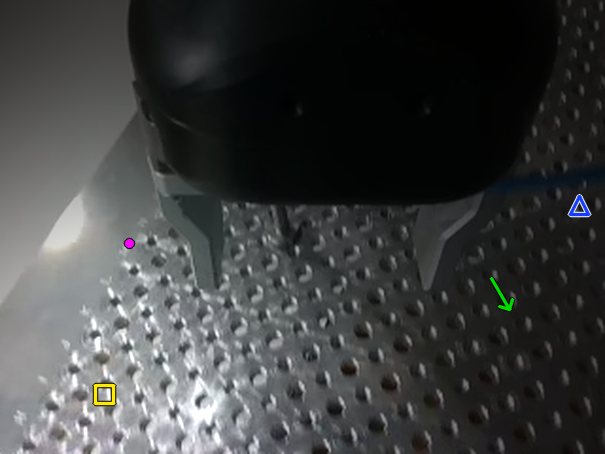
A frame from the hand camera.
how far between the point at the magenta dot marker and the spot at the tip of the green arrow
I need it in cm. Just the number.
20.8
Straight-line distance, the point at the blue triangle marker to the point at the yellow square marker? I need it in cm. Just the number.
26.6
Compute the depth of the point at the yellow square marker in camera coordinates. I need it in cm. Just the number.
28.2
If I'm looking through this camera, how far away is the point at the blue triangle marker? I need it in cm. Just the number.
31.5
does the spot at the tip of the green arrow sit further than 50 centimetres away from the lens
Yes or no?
no
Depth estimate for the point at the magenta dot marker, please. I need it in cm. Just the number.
32.8
